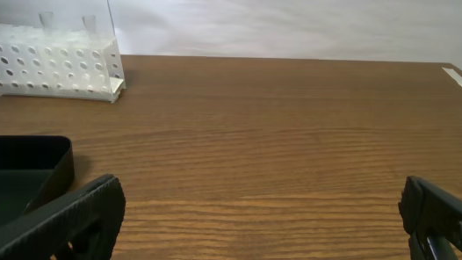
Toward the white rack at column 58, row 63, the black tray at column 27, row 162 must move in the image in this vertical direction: up.
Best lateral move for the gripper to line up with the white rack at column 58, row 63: left.
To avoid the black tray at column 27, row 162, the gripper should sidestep right.
